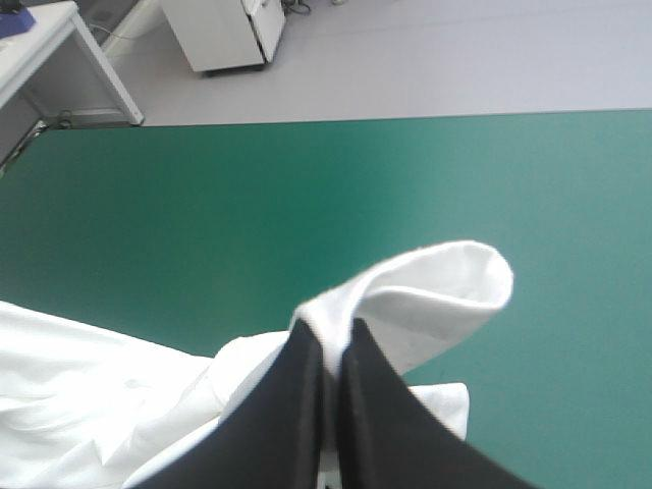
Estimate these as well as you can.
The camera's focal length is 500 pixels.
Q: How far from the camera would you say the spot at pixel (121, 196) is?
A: 81 cm
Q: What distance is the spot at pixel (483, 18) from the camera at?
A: 243 cm
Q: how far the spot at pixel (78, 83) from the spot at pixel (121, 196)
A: 195 cm
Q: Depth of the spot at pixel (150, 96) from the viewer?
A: 271 cm
